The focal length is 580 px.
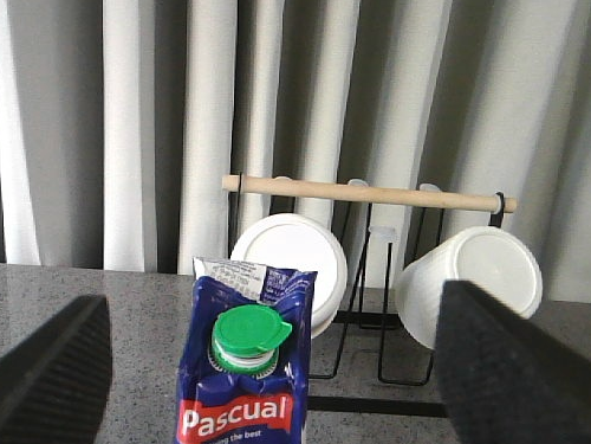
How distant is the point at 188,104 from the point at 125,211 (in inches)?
5.51

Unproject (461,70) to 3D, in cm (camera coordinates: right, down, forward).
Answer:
(17.3, -15.8, 60.0)

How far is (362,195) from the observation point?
482 millimetres

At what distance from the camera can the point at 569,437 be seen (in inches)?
2.89

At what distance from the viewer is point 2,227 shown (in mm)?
676

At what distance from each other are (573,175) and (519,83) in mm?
155

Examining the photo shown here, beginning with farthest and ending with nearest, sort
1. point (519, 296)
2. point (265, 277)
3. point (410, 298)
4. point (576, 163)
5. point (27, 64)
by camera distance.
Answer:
1. point (576, 163)
2. point (27, 64)
3. point (410, 298)
4. point (519, 296)
5. point (265, 277)

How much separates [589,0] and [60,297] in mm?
613

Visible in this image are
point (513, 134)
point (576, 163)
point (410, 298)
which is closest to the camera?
point (410, 298)

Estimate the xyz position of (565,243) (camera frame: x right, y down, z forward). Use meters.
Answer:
(0.318, 0.024, 0.696)

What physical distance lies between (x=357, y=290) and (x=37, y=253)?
0.357m

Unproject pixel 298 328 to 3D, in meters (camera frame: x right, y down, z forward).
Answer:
(0.001, 0.048, 0.265)

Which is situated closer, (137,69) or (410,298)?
(410,298)

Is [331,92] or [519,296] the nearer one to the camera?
[519,296]

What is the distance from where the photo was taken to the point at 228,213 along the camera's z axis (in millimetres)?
630

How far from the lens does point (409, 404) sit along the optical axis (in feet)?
1.659

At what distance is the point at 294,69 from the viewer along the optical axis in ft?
1.897

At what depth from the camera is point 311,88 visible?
57.7cm

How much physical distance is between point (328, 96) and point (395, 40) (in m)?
0.085

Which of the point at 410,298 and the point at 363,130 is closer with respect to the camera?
the point at 410,298

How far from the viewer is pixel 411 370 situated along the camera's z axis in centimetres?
54.6

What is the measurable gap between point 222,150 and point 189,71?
0.086 metres

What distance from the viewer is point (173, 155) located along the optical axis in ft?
2.069
